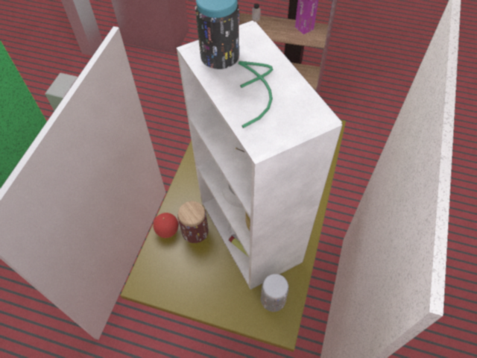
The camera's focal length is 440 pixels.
Looking through the camera, the spot at (329, 145) is about three feet away.
Looking through the camera, the jar at (274, 292) is about four feet away.
Looking through the camera, the spot at (299, 355) is about seven feet away.
Looking through the camera, the spot at (68, 350) is about seven feet away.
Looking through the camera, the spot at (167, 236) is about four feet away.
Looking through the camera, the spot at (236, 248) is about four feet away.
